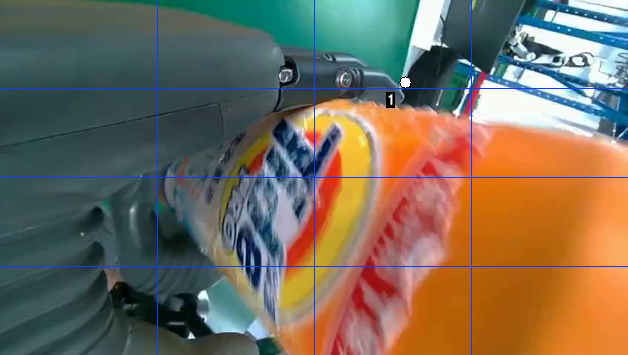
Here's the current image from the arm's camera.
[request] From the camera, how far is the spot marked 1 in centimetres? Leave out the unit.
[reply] 91.9
